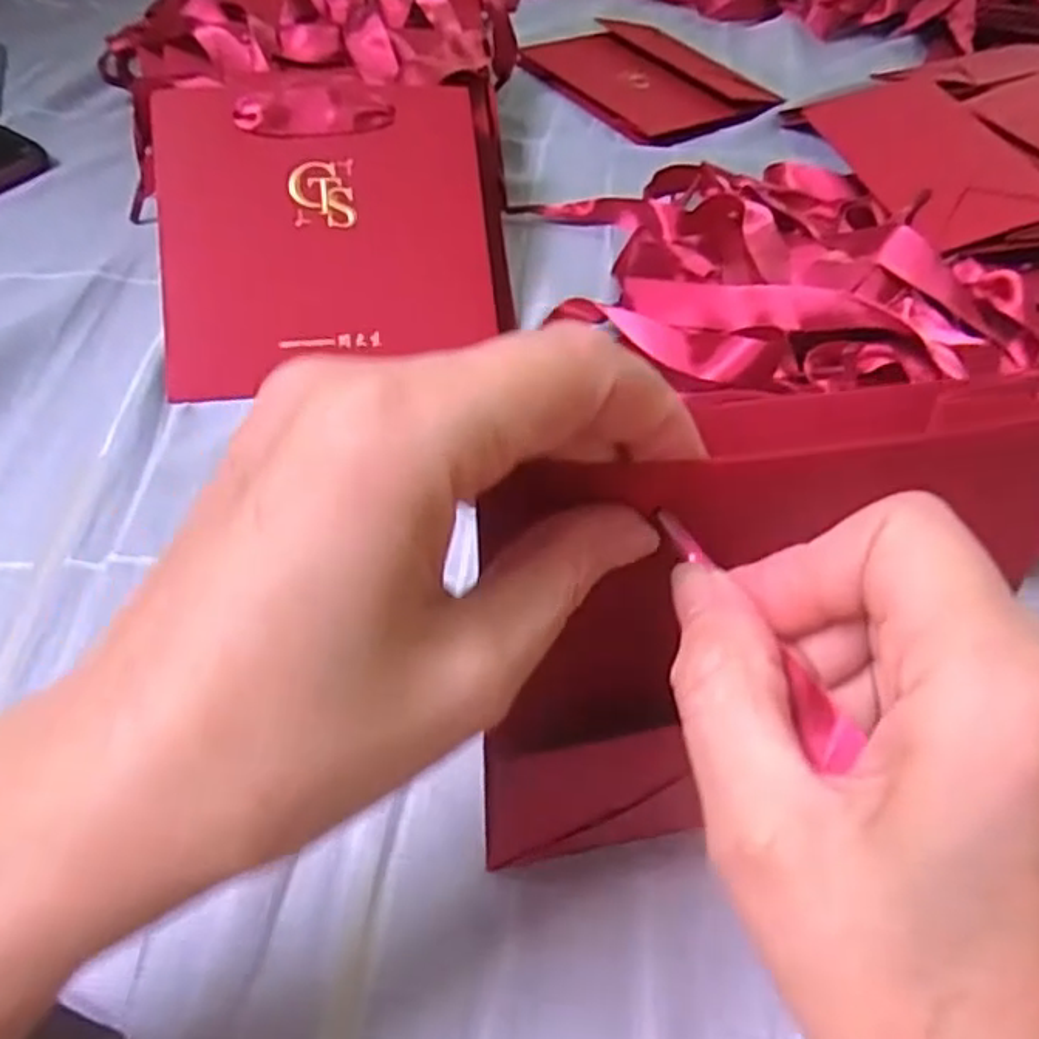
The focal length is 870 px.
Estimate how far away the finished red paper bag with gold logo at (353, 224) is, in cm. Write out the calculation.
Opposite edges: (159, 243), (502, 243)
Physical size ≈ 15.2 cm
Apparent size = 502 − 159 = 343 px
Distance from the camera = focal length × physical size / apparent size = 870 × 15.2 / 343 = 38.6 cm
